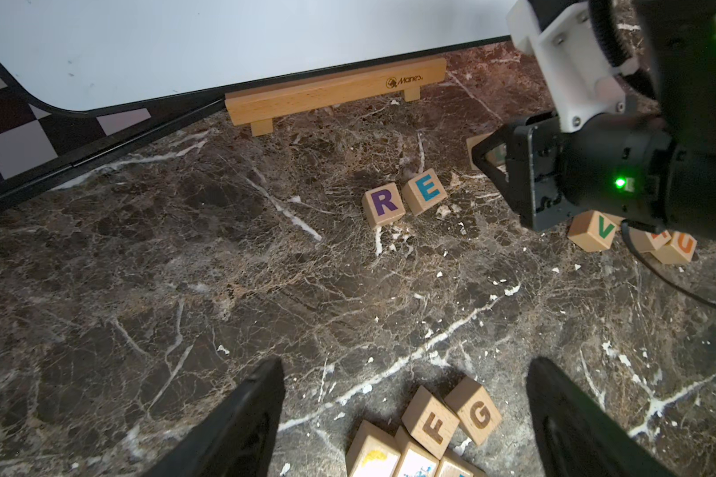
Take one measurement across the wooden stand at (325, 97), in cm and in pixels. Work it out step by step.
Actual span: about 18.8 cm
Endpoints: (231, 117), (445, 74)
Span in the image = sqrt((445 - 231)^2 + (117 - 74)^2) = 218 px
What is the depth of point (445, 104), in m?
0.340
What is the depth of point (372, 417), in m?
0.248
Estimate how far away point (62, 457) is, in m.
0.200
